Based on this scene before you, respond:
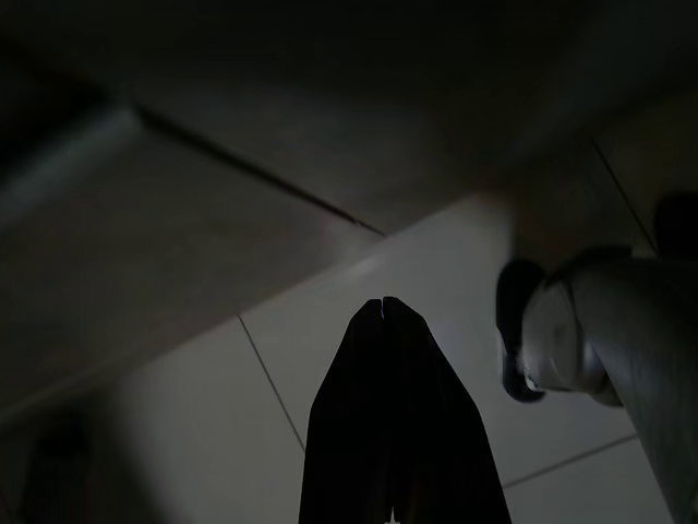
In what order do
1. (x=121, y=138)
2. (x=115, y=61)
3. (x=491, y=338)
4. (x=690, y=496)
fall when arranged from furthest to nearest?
(x=491, y=338) > (x=690, y=496) > (x=121, y=138) > (x=115, y=61)

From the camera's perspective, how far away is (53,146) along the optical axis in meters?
0.094

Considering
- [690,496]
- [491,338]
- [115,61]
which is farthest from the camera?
[491,338]

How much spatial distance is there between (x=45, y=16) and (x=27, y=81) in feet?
0.049

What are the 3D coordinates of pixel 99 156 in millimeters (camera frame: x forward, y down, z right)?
(104, -26, -60)

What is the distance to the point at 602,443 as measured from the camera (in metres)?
0.602

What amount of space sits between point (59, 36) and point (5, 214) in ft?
0.200

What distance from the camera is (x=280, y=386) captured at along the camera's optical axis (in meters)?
0.694

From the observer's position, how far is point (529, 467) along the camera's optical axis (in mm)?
621

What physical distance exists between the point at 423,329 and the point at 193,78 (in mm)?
72

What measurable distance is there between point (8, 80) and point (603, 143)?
665 mm

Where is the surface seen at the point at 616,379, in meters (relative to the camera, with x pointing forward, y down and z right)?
(0.210, 0.057, 0.131)

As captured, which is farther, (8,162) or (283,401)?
(283,401)

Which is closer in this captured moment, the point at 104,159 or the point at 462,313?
the point at 104,159

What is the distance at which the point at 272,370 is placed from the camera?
2.282 ft

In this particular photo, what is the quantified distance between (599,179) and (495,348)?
27.4cm

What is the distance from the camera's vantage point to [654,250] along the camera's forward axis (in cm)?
58.3

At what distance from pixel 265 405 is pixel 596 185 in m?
0.592

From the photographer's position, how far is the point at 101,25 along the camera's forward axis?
7.1cm

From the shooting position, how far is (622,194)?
585 millimetres

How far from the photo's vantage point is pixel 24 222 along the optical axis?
0.116 m

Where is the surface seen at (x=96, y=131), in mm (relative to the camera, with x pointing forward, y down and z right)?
(95, -29, -56)

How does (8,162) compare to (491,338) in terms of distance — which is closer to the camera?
(8,162)
